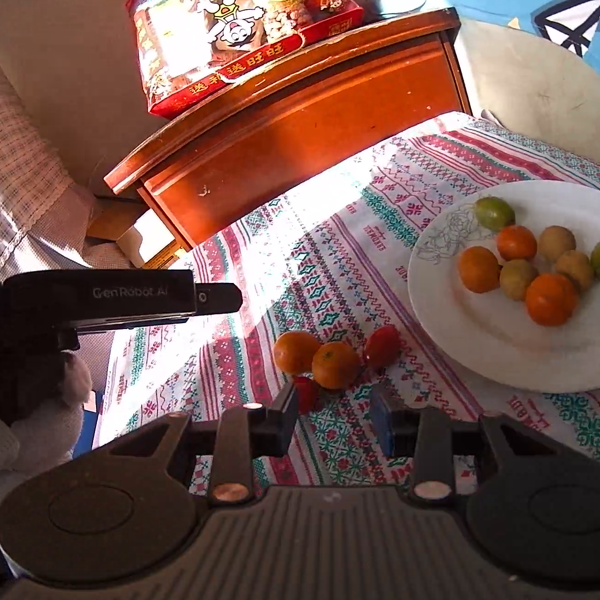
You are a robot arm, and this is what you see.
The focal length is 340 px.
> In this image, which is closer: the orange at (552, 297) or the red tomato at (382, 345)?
The orange
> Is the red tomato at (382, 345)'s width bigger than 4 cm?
No
